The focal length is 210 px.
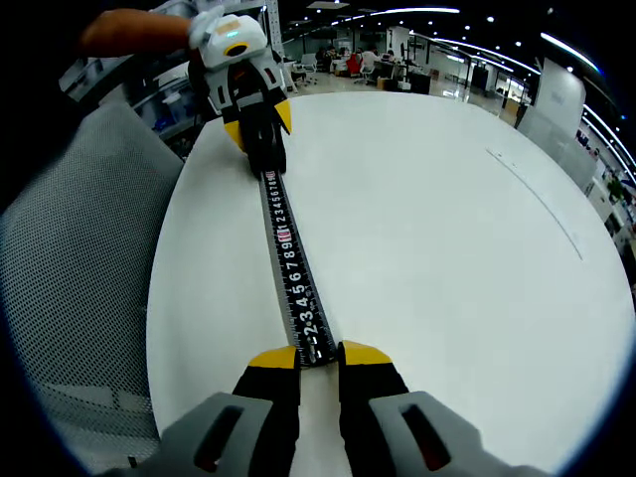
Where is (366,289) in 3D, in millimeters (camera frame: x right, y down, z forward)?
(33, 33, 150)

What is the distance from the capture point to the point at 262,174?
229 mm

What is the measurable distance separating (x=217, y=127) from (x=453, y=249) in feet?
1.776

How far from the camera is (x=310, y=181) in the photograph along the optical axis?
233mm

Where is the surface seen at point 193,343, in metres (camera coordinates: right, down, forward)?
(-0.098, 0.075, 0.127)

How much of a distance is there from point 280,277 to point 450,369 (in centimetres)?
14.1

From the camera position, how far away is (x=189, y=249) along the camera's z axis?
183 mm

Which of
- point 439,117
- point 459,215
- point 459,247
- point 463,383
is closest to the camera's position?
point 463,383

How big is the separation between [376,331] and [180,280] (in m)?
0.172

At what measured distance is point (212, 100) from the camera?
0.194 m

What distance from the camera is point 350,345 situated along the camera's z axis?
0.327 feet

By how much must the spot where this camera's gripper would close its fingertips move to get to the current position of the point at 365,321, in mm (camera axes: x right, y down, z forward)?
(26, -9, 10)

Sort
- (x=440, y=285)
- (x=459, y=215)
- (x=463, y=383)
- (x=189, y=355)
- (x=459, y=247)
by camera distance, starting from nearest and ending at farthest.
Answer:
(x=463, y=383) < (x=189, y=355) < (x=440, y=285) < (x=459, y=247) < (x=459, y=215)

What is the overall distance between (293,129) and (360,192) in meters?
0.216

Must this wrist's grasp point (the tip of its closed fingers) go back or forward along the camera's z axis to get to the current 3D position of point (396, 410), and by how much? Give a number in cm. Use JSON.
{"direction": "back", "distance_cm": 7.6}

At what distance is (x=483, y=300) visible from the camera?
0.437ft

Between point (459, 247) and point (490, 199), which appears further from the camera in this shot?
point (490, 199)

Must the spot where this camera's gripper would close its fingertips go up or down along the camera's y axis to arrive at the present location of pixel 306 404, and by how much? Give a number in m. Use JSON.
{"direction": "down", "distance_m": 0.037}

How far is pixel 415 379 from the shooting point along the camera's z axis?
0.351ft

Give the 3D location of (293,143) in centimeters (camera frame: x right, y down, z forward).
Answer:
(-4.3, -15.9, 30.0)

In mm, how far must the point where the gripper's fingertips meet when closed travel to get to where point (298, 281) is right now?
45

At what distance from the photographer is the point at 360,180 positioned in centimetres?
23.0

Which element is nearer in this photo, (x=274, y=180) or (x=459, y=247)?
(x=459, y=247)

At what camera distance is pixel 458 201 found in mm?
206

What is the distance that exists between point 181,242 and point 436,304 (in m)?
0.248

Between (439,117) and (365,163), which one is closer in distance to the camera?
(365,163)

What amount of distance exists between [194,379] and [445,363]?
0.180 meters
